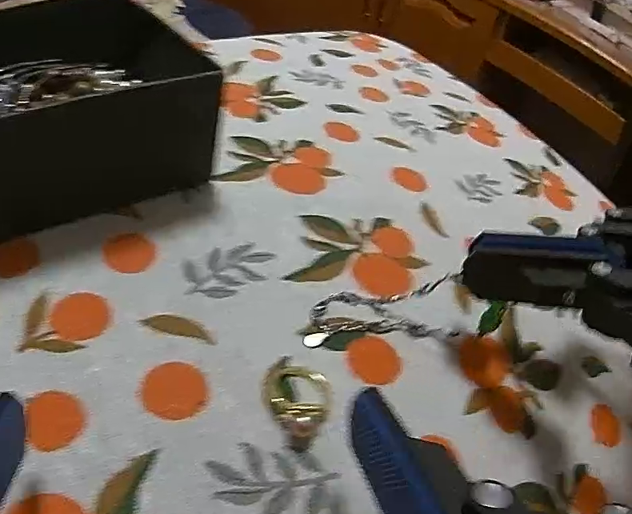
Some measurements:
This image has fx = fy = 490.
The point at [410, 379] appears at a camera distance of 17.2 centimetres.
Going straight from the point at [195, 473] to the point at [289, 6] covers 178.2 centimetres.
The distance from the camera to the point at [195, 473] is 12.9 centimetres.
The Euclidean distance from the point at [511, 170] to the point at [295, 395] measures 22.5 centimetres.
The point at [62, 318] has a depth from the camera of 15.1 centimetres.
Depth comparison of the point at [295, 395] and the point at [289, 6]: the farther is the point at [289, 6].
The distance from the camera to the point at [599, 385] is 19.4 centimetres.
